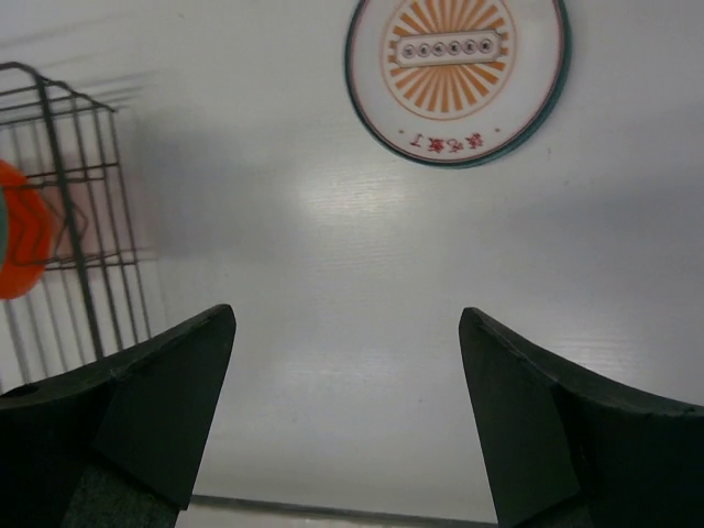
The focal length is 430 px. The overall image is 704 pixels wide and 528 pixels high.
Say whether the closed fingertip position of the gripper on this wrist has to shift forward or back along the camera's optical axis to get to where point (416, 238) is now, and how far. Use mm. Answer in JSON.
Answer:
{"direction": "forward", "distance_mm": 261}

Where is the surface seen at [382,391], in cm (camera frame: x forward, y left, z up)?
(44.7, -2.1, -13.5)

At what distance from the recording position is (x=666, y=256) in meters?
0.361

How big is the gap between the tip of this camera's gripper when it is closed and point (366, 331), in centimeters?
29.6

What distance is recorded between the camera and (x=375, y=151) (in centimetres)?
40.5

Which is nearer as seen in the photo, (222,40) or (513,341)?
(513,341)

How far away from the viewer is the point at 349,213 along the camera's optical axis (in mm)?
422

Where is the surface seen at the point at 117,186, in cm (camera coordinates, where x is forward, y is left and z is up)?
(48.1, 27.5, 8.4)

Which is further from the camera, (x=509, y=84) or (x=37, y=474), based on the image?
(x=509, y=84)

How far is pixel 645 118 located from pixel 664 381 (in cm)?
22.8

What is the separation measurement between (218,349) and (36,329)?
1.831ft

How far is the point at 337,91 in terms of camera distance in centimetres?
40.3

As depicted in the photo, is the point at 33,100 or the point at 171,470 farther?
the point at 33,100

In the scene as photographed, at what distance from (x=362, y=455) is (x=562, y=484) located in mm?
432

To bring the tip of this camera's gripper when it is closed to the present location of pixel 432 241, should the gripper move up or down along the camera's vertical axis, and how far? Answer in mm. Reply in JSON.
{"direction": "up", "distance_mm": 37}

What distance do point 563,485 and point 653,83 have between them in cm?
37.9

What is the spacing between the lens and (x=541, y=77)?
13.87 inches

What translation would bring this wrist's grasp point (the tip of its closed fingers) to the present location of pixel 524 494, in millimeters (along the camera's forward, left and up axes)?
(-58, -41, -31)

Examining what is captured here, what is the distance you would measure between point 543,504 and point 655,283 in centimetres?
35.9

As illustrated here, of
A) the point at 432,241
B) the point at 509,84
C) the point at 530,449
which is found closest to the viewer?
the point at 530,449

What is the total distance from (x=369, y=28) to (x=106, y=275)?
0.400 metres

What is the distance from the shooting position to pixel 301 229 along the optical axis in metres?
0.437

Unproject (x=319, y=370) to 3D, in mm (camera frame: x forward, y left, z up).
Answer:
(461, 45, -117)

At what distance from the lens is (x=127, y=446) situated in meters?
0.085

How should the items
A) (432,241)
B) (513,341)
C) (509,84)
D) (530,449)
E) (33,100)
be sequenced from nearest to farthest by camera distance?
1. (530,449)
2. (513,341)
3. (509,84)
4. (432,241)
5. (33,100)

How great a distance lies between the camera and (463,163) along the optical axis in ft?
1.224

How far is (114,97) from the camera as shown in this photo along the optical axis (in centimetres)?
46.2
